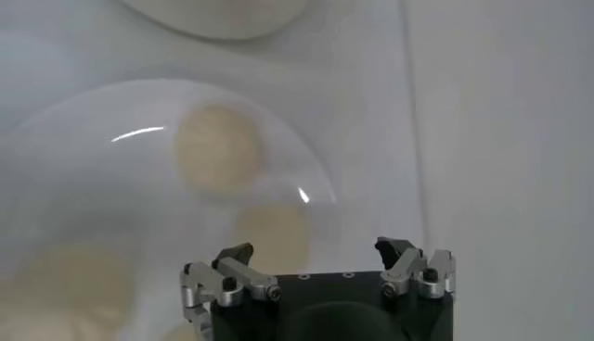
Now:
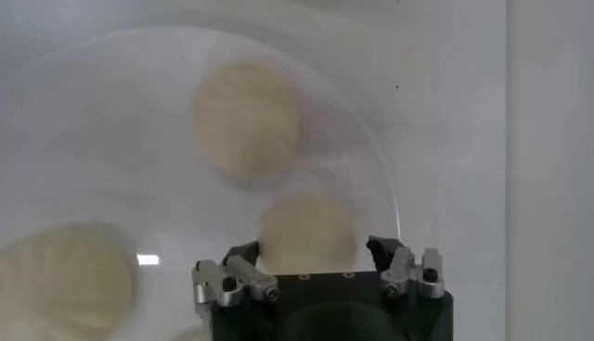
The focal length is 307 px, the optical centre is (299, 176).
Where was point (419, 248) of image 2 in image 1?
[361, 241]
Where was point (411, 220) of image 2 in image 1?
[353, 219]
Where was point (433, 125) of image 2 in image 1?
[362, 145]
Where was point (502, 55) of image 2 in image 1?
[406, 90]
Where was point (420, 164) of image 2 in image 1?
[355, 176]
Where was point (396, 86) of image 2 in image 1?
[331, 117]
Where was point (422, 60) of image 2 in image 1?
[348, 97]
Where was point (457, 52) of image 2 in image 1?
[373, 89]
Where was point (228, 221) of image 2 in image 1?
[210, 231]
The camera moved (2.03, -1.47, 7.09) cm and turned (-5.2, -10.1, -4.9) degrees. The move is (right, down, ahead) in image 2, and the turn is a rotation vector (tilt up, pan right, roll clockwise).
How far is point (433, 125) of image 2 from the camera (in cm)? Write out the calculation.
Same point in image 1: (362, 145)
Lens distortion: small
Without the rotation = (362, 145) rotated by (5.2, 10.1, 4.9) degrees = (426, 122)
Shift in x = 426 - 433 = -7 px, too small to triangulate
Estimated depth ~ 32.7 cm
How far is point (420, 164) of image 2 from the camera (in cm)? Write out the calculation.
Same point in image 1: (355, 176)
Lens distortion: small
Without the rotation = (355, 176) rotated by (5.2, 10.1, 4.9) degrees = (415, 155)
Shift in y = 155 - 164 = -9 px, too small to triangulate
Estimated depth ~ 31.8 cm
